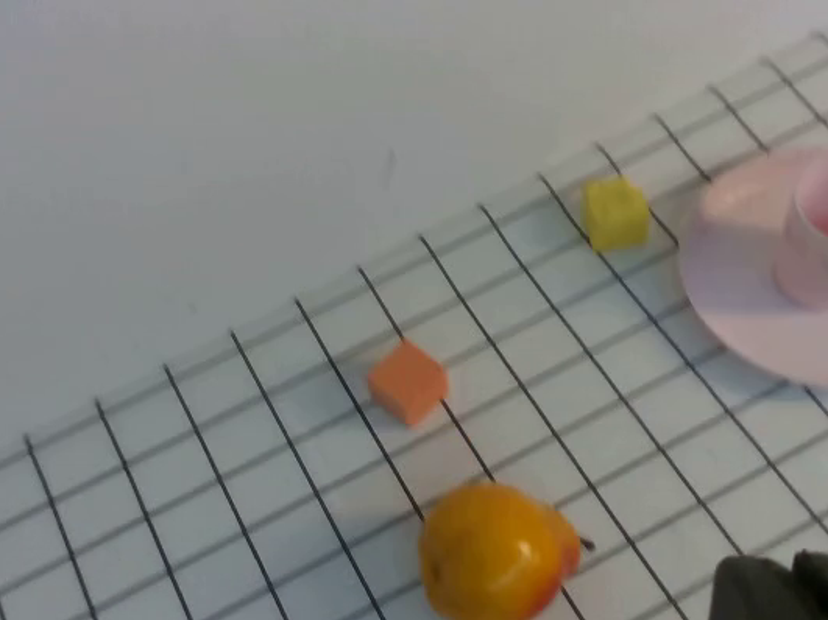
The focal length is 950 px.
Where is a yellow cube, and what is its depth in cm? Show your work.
Location: (616, 214)
Opposite edges: (610, 178), (621, 247)
Apparent size = √((621 − 610)² + (247 − 178)²) = 70 px
True size ≈ 4.5 cm
Distance = focal length × true size / apparent size = 950 × 4.5 / 70 = 61.1 cm
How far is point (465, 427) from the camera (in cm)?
57.6
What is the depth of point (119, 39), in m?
0.43
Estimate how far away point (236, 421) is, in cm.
59.6
